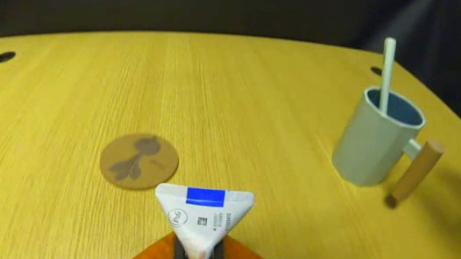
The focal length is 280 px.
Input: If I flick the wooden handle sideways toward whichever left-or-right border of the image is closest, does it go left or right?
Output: right
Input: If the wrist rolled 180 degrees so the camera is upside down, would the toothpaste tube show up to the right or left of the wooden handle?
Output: right
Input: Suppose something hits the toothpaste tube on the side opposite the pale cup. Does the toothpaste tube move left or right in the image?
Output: right
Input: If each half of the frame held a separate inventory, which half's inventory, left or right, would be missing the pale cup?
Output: left
